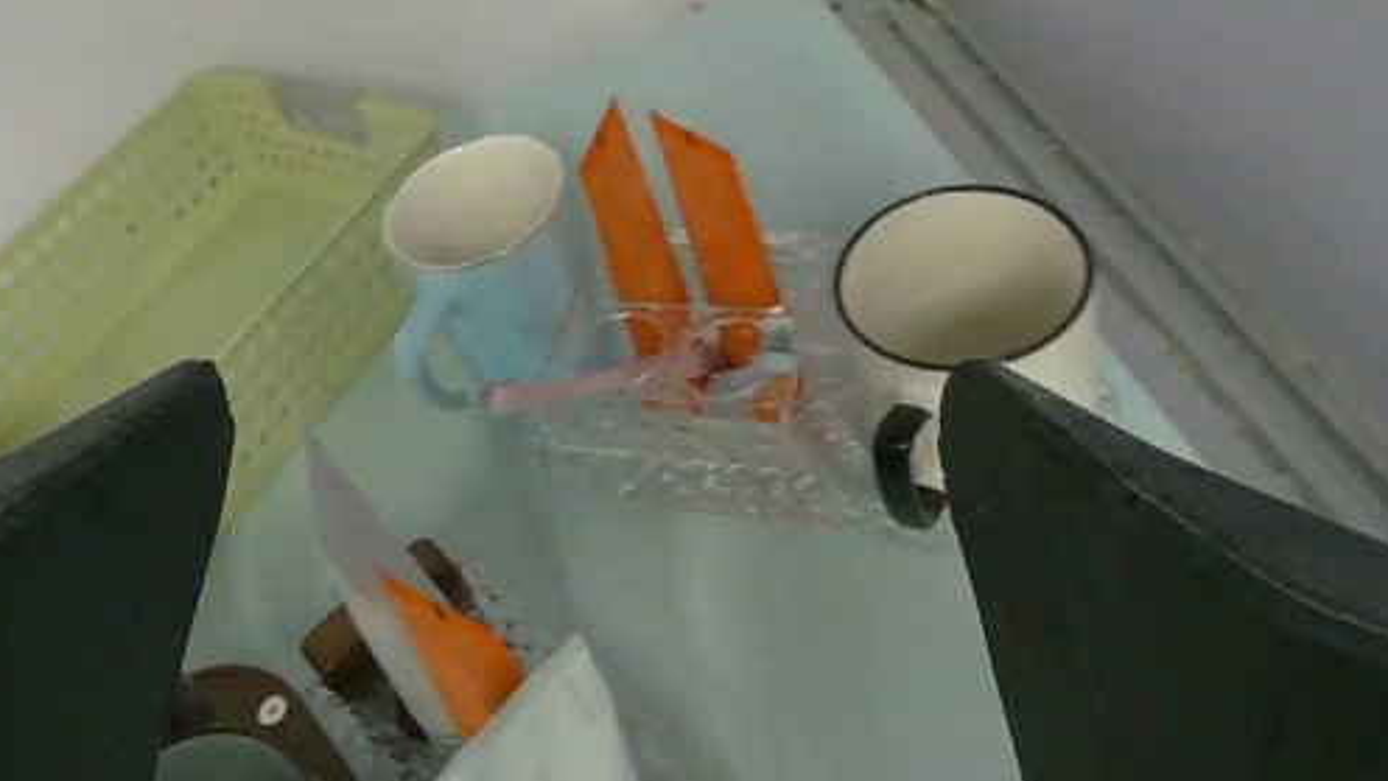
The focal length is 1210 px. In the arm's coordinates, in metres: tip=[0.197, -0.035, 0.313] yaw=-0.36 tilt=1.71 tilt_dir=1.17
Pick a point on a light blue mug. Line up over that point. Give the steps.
Light blue mug: pixel (479, 216)
Spot straight below the gripper: below the picture
Offset right in the picture: about -0.122 m
Offset up in the picture: about 0.312 m
Picture right, in the arm's axes = (cos(yaw), sin(yaw)) = (cos(-0.36), sin(-0.36)) = (0.936, -0.352)
Picture up, in the arm's axes = (-sin(yaw), cos(yaw)) = (0.352, 0.936)
Move = offset right * picture right + offset up * picture up = -0.122 * (0.936, -0.352) + 0.312 * (0.352, 0.936) = (-0.004, 0.335) m
Target = tip + move = (0.197, -0.035) + (-0.004, 0.335) = (0.193, 0.300) m
Length of the move = sqrt((-0.004)^2 + 0.335^2) = 0.335 m
Already lined up (within 0.02 m)? 0.335 >= 0.02, so no
